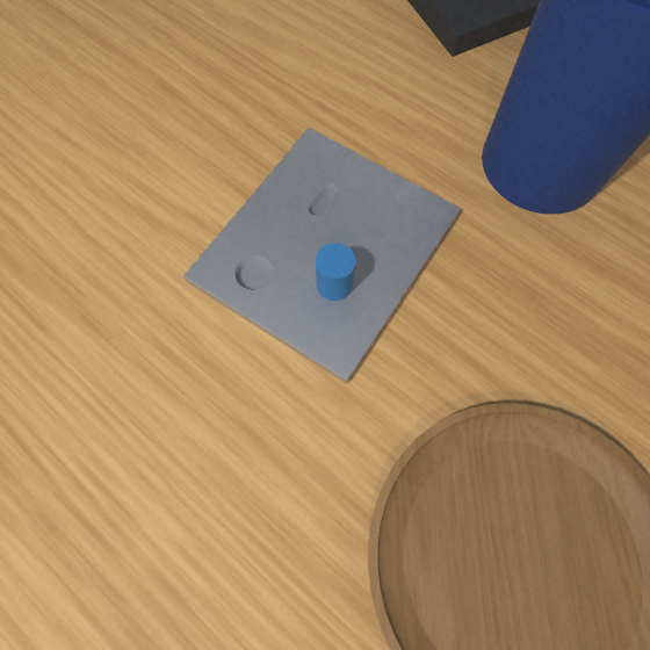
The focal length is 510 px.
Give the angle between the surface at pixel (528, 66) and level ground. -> Around 89°
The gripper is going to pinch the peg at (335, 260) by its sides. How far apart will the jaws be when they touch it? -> Around 2.1 cm
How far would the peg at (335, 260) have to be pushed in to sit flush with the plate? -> Around 2.8 cm
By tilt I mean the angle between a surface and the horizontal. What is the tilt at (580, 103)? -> Around 89°
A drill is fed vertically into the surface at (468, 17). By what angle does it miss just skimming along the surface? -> Around 90°
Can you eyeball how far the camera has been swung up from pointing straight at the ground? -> Around 21°
